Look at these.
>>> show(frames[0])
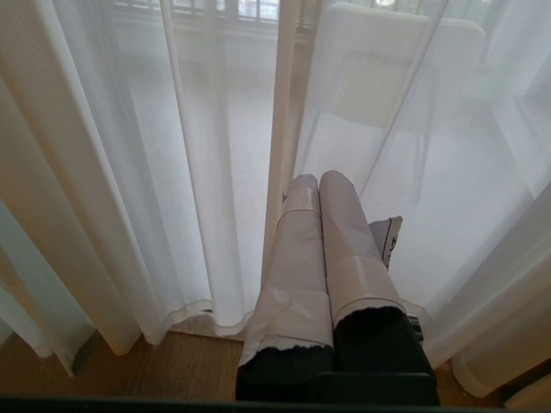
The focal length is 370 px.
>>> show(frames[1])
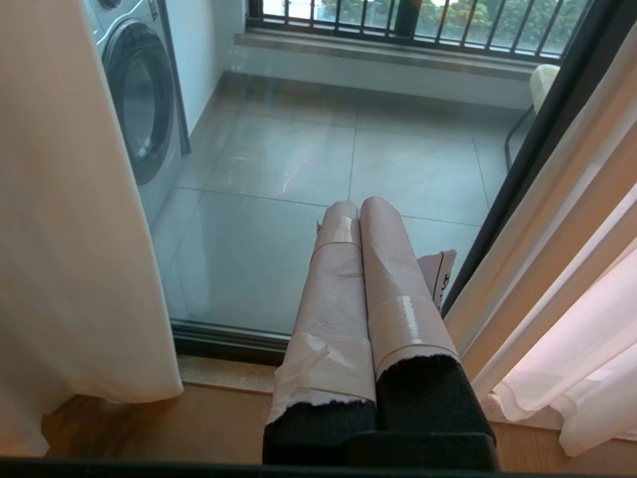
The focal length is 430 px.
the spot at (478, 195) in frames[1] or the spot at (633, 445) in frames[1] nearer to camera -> It's the spot at (633, 445) in frames[1].
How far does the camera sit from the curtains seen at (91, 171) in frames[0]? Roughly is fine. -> It's about 60 centimetres away.
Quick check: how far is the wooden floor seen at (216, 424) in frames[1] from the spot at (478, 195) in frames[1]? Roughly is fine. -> ~107 centimetres
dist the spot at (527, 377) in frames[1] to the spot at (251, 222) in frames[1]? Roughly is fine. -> approx 87 centimetres
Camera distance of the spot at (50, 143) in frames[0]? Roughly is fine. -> I'd estimate 54 centimetres.
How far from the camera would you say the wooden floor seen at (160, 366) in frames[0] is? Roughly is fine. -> Looks like 103 centimetres.
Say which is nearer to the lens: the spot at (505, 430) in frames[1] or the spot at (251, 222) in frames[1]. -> The spot at (505, 430) in frames[1] is nearer.
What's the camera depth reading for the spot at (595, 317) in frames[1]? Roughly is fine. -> 76 centimetres or so.
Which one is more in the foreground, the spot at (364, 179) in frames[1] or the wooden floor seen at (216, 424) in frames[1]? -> The wooden floor seen at (216, 424) in frames[1] is closest.
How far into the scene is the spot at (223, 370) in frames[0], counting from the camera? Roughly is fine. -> I'd estimate 103 centimetres.
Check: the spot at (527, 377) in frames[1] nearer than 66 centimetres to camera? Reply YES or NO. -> NO.
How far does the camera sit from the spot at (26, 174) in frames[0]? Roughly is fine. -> About 57 centimetres from the camera.
